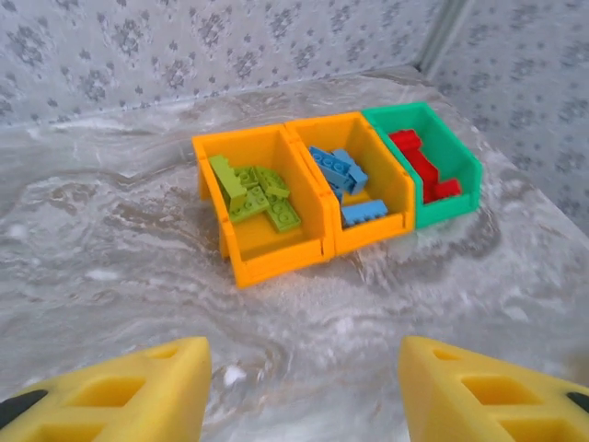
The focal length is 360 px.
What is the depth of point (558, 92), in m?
0.61
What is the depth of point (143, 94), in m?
0.55
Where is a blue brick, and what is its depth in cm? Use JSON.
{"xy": [356, 174], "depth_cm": 50.2}
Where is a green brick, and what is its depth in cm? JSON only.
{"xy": [236, 192], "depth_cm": 42.0}
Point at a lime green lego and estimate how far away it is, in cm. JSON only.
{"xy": [281, 212], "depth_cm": 46.6}
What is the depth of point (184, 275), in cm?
40.8
